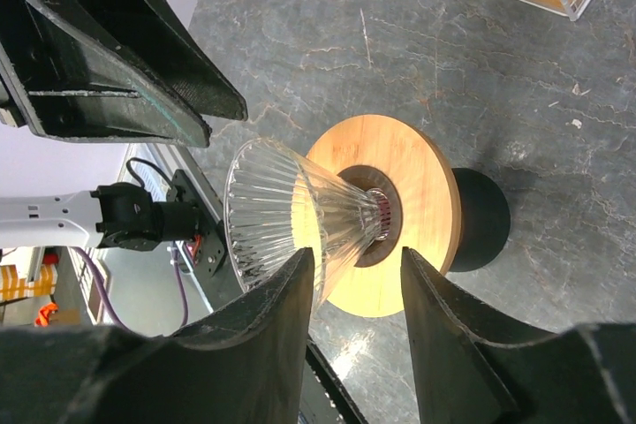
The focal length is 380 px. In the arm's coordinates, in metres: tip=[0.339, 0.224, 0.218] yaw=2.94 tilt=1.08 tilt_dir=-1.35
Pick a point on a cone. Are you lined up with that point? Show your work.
Cone: at (281, 216)
Going straight down, the gripper lands at: (511, 241)
Offset right in the image ≈ -0.067 m
Offset up in the image ≈ 0.019 m
Image right, in the arm's axes = (cos(yaw), sin(yaw)) = (cos(2.94), sin(2.94)) = (-0.980, 0.200)
Image up, in the arm's axes = (-sin(yaw), cos(yaw)) = (-0.200, -0.980)
Move = offset right × image right + offset up × image up = -0.067 × (-0.980, 0.200) + 0.019 × (-0.200, -0.980) = (0.062, -0.032) m
Goal = tip + move = (0.339, 0.224) + (0.062, -0.032) = (0.401, 0.192) m
Distance to move = √(0.062² + (-0.032)²) = 0.070 m
Lined up (within 0.02 m)? 0.070 ≥ 0.02, so no
